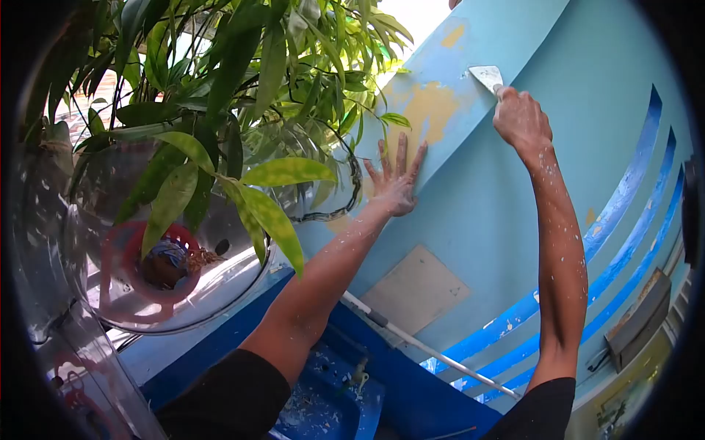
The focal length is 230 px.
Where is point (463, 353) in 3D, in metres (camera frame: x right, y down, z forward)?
(0.405, 0.528, 0.655)

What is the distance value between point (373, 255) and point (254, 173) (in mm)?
569

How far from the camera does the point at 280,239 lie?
102 mm

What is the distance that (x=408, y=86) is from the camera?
0.424 m

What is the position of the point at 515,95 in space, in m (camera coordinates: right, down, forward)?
(0.227, -0.167, 0.227)

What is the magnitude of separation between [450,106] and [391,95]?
130mm

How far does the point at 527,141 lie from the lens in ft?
0.696

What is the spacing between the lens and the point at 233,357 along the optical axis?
0.159m

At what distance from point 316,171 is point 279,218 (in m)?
0.040

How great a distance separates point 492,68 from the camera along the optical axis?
0.338 metres

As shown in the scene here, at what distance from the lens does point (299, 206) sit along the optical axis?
156 millimetres

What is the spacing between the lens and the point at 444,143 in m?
0.431

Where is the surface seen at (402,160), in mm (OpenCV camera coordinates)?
(101, -111, 460)

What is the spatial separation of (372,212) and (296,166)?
0.826 ft

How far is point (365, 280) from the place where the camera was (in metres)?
0.663

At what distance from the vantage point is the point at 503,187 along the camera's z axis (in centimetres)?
46.9
